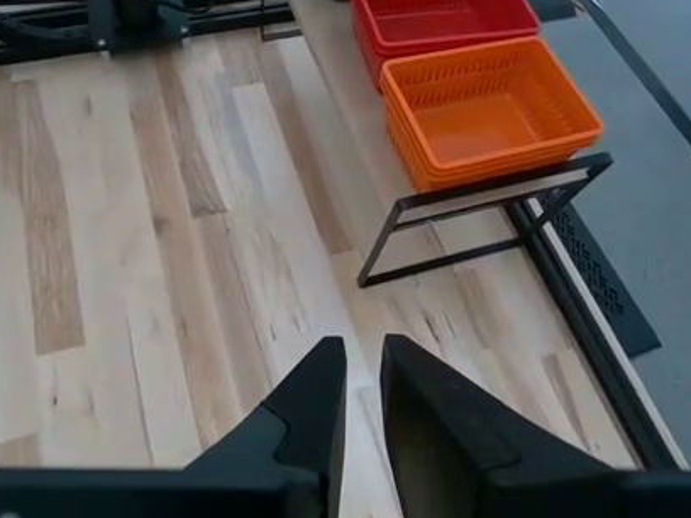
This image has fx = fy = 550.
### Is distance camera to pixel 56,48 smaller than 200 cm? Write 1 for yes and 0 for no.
1

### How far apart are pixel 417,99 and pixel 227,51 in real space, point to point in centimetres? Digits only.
36.0

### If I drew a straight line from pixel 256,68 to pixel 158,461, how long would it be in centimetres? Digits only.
50.5

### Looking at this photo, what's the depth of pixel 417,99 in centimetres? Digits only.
49.6

